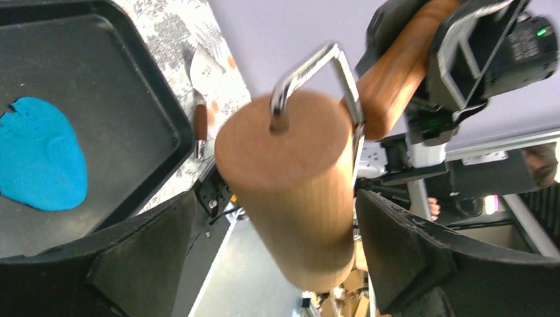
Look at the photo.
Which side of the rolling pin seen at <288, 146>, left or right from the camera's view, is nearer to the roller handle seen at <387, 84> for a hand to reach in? Right
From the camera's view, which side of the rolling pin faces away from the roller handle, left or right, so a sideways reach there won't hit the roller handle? Left
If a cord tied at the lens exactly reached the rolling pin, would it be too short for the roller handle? Yes
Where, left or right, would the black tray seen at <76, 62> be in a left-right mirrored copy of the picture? Right
